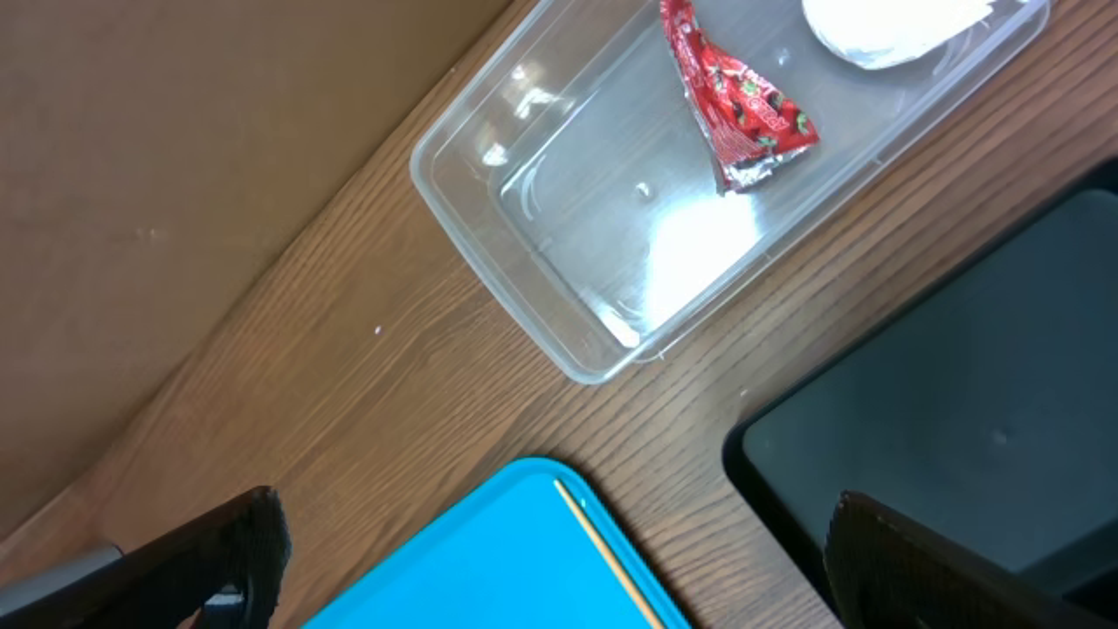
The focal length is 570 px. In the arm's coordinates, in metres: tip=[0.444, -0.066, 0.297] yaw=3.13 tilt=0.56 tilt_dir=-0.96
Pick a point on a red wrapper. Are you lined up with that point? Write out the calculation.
Red wrapper: at (759, 130)
Where the gripper would land: (711, 371)
Error right in the picture ≈ 0.031 m
Error up in the picture ≈ 0.156 m
Picture right, in the arm's axes = (cos(yaw), sin(yaw)) = (cos(3.13), sin(3.13)) = (-1.000, 0.012)
Picture up, in the arm's axes = (-sin(yaw), cos(yaw)) = (-0.012, -1.000)
Move = error right * picture right + error up * picture up = 0.031 * (-1.000, 0.012) + 0.156 * (-0.012, -1.000) = (-0.033, -0.156) m
New position = tip + move = (0.444, -0.066) + (-0.033, -0.156) = (0.411, -0.222) m
Distance to move = sqrt((-0.033)^2 + (-0.156)^2) = 0.159 m
Lined up (within 0.02 m)? 0.159 >= 0.02, so no
